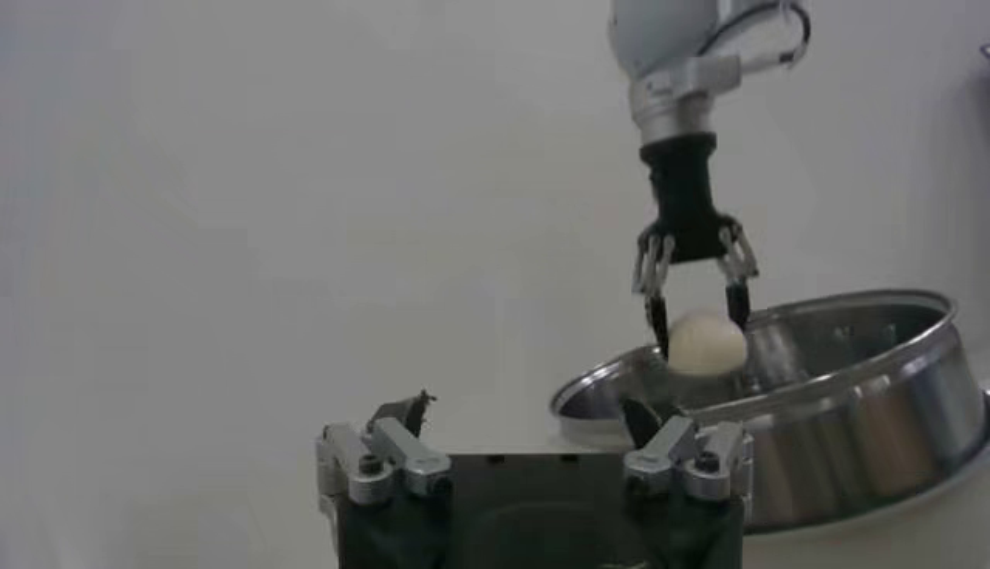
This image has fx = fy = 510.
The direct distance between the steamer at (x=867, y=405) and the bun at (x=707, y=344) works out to 6 in.
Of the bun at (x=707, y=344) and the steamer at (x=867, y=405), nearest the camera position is the steamer.
